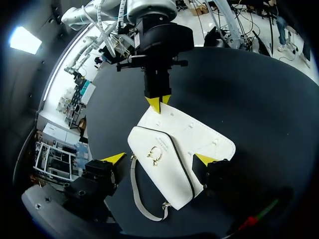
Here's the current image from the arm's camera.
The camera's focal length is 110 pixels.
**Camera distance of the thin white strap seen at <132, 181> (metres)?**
Close to 0.25 metres.

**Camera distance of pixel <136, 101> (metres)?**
Close to 0.38 metres.

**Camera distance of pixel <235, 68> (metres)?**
Close to 0.19 metres.

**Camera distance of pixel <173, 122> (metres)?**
Close to 0.19 metres.

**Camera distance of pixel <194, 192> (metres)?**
Close to 0.13 metres.

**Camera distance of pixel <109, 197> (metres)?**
Close to 0.29 metres.

